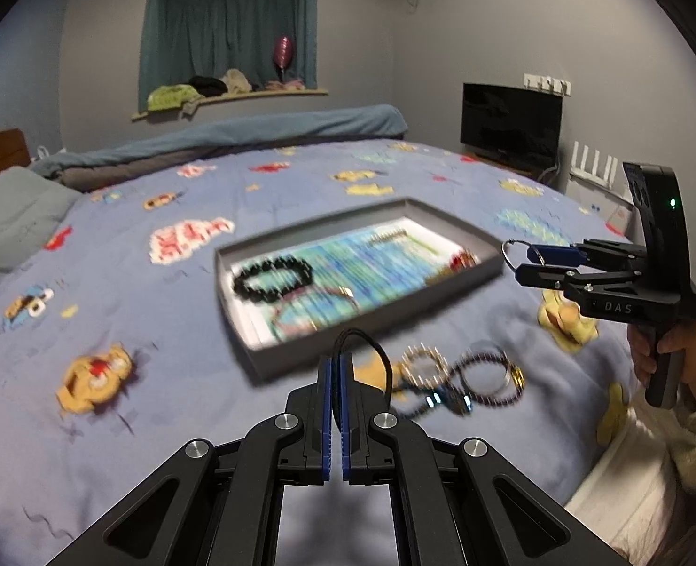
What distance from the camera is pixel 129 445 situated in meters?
0.13

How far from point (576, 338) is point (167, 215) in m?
0.71

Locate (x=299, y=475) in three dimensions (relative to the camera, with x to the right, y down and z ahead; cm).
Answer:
(-1.1, 4.6, 5.8)

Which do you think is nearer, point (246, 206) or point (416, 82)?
point (246, 206)

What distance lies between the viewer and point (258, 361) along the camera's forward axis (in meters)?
0.19

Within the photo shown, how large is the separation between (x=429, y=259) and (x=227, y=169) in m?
0.76

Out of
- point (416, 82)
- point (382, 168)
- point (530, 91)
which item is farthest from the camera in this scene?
point (416, 82)

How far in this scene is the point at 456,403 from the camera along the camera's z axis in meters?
0.19

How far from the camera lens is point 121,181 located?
825 mm

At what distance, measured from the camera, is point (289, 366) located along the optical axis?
20.6 cm

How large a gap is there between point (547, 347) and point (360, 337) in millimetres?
186

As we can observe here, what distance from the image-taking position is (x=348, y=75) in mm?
2082

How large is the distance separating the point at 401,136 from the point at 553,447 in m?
1.48

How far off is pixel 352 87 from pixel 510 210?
2.31 metres

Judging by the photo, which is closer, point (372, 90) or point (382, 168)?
point (382, 168)

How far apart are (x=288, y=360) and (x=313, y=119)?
126.6cm

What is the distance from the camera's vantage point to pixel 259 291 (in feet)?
0.92

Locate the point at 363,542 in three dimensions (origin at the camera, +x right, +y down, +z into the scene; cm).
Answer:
(1.0, 14.6, 11.4)

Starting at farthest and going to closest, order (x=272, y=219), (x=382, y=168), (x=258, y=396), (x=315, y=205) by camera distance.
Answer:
(x=382, y=168)
(x=315, y=205)
(x=272, y=219)
(x=258, y=396)

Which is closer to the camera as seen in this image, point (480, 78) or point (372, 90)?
point (480, 78)

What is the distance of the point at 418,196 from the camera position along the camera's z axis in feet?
1.80

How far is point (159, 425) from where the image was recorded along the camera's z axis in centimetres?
15.3

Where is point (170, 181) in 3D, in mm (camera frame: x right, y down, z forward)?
(-547, -322, 738)
